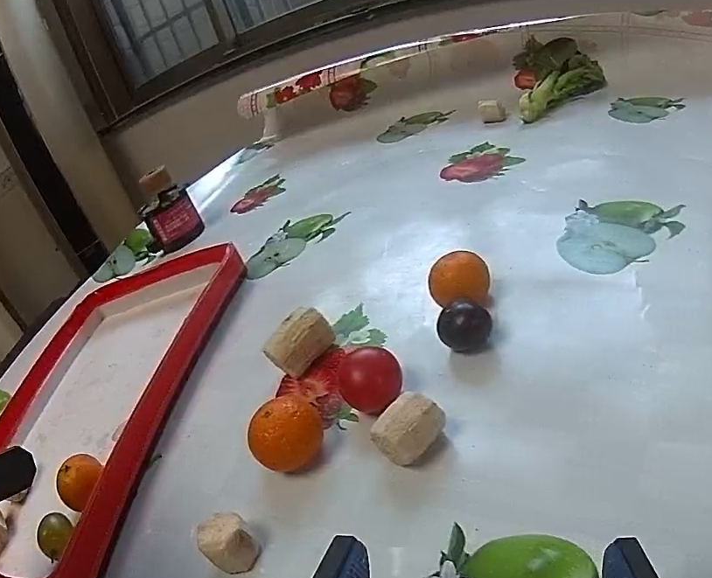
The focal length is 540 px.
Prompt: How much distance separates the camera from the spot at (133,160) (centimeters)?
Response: About 217.7 cm

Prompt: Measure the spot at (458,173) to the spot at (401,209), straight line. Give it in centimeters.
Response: About 6.6 cm

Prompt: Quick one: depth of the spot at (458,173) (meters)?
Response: About 0.458 m

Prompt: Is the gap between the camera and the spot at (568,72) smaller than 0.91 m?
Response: Yes

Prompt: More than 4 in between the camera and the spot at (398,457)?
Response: Yes

